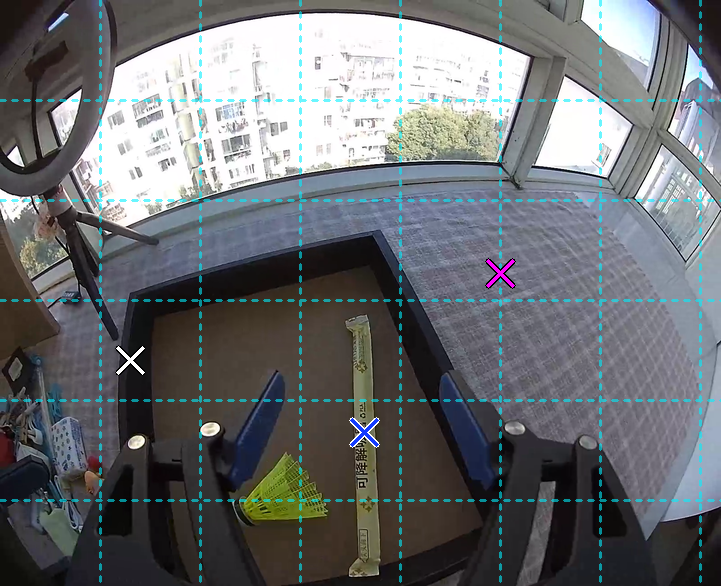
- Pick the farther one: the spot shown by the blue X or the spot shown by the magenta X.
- the spot shown by the magenta X
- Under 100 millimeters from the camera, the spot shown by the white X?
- no
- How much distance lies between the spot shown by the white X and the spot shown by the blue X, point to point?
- 251 millimeters
